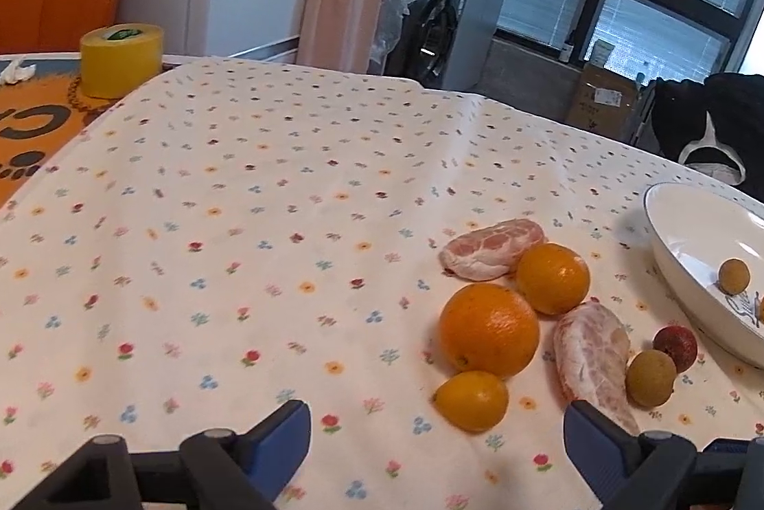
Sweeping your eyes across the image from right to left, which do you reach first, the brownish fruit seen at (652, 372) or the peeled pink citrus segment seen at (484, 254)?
the brownish fruit
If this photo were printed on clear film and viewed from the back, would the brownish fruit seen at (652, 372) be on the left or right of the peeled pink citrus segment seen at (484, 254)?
left
